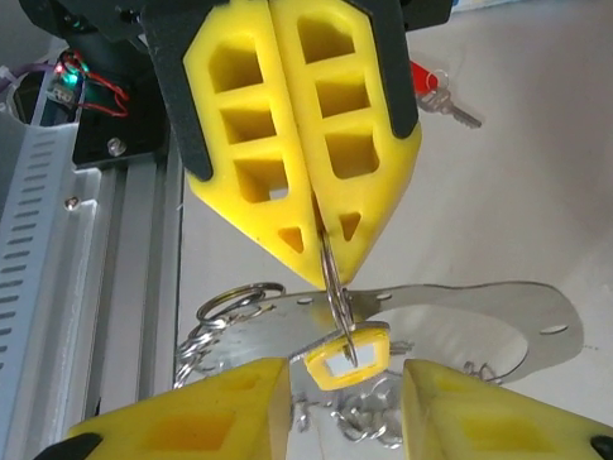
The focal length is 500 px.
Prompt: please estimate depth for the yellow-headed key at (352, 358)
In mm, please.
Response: about 127 mm

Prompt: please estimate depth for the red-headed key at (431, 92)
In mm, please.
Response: about 365 mm

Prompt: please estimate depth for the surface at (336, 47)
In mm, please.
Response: about 104 mm

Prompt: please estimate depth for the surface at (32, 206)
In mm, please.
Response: about 366 mm

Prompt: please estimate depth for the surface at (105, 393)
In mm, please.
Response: about 289 mm

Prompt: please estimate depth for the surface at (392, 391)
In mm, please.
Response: about 259 mm

